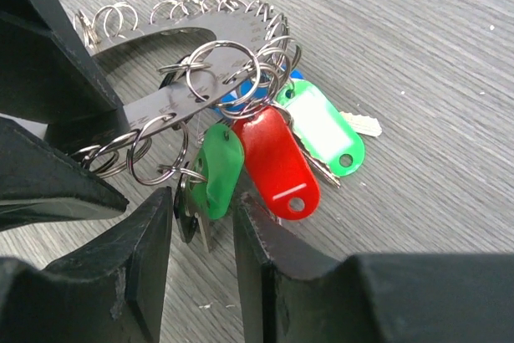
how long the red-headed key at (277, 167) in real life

Probably 4.3 centimetres.

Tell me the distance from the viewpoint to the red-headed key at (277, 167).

That's 13.5 centimetres.

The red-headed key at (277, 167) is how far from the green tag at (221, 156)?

It comes to 2.2 centimetres.

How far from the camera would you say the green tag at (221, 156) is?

I'd say 13.5 centimetres.

